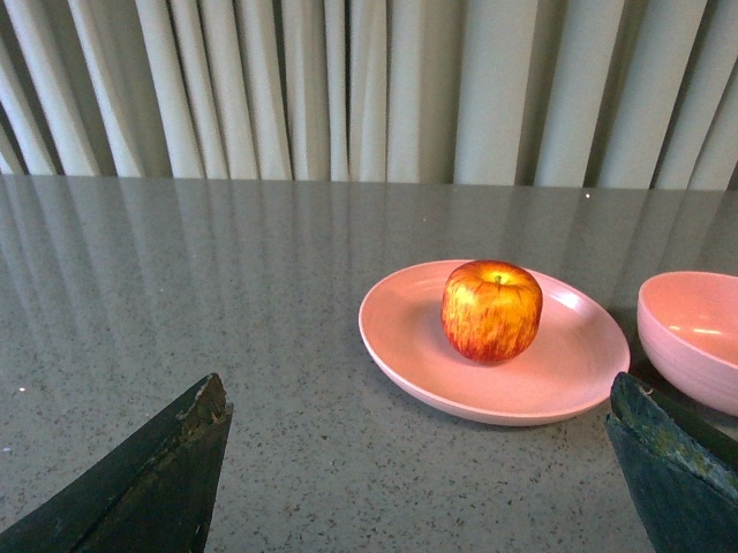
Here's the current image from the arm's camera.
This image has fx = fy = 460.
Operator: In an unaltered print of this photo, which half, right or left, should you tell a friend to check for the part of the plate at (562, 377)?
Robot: right
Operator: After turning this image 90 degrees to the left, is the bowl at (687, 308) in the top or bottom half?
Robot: top
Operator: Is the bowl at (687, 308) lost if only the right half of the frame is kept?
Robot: no
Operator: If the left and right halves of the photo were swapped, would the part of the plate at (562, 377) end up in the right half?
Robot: no
